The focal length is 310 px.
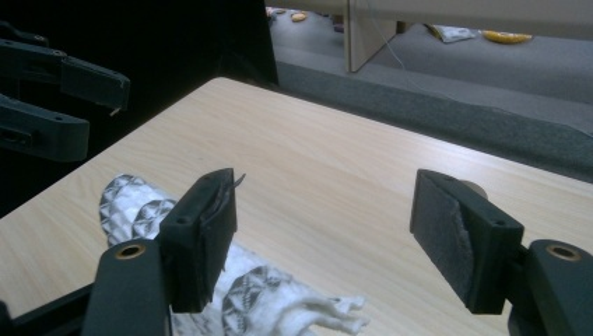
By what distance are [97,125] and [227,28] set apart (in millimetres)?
719

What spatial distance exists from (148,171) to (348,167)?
313mm

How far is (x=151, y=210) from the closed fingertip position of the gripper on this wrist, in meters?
0.093

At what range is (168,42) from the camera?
3.927ft

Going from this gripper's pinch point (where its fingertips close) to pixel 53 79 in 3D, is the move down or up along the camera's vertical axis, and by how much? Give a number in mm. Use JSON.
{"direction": "up", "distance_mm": 65}

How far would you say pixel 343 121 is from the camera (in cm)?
49.9

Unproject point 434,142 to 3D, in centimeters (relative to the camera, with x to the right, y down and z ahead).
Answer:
(19.9, -3.7, 43.6)

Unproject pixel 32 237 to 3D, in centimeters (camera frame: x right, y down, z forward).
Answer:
(-36.7, 9.7, 42.1)

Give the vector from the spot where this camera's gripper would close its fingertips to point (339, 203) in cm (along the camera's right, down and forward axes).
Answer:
(4.6, 3.9, 27.2)

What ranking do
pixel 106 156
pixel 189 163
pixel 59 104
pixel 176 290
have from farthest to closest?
pixel 59 104, pixel 106 156, pixel 189 163, pixel 176 290

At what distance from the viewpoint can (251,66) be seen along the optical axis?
4.913 ft

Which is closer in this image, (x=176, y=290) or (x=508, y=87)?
(x=176, y=290)

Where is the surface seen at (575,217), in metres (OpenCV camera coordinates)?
(0.299, 0.053, 0.324)

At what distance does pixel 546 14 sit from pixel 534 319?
1.498 meters

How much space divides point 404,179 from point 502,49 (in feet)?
5.945

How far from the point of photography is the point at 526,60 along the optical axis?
161.0 cm

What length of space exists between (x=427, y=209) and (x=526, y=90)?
5.772 ft

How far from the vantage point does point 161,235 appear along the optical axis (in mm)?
67

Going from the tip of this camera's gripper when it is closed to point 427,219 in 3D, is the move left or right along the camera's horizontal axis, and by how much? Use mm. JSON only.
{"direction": "right", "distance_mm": 31}

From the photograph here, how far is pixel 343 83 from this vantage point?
1.710m

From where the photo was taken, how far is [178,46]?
123.9 centimetres

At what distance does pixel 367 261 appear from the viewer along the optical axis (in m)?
0.326

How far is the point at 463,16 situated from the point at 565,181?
1.207 m

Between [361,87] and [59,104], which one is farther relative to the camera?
[361,87]

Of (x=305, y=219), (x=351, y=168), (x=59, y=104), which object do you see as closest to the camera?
(x=305, y=219)

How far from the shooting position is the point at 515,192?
1.171ft

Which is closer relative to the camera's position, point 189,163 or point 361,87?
point 189,163
